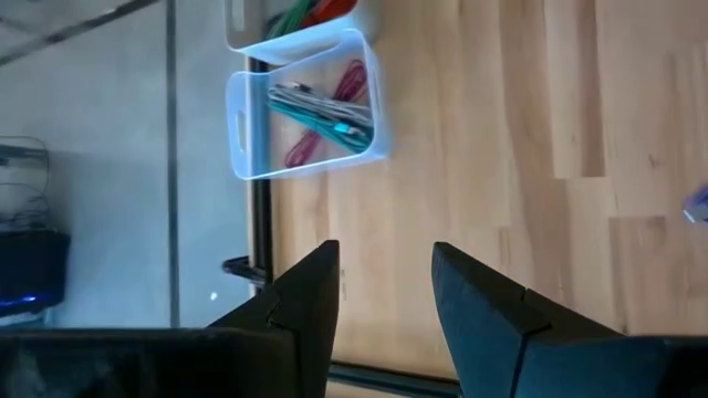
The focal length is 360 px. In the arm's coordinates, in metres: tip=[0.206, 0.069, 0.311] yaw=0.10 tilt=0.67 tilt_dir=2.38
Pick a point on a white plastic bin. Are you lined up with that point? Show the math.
White plastic bin: pixel (263, 132)
Where the gripper would land if lowered straight down: (499, 255)
Error right in the image ≈ -0.295 m
Error up in the image ≈ 0.170 m
Image right, in the arm's axes = (cos(yaw), sin(yaw)) = (cos(0.10), sin(0.10)) = (0.995, 0.100)
Image up, in the arm's axes = (-sin(yaw), cos(yaw)) = (-0.100, 0.995)
Move = error right × image right + error up × image up = -0.295 × (0.995, 0.100) + 0.170 × (-0.100, 0.995) = (-0.311, 0.140) m
Goal = tip + move = (0.206, 0.069) + (-0.311, 0.140) = (-0.105, 0.209) m
Length of the move = √((-0.311)² + 0.140²) = 0.341 m
Lined up (within 0.02 m)? 0.341 ≥ 0.02, so no
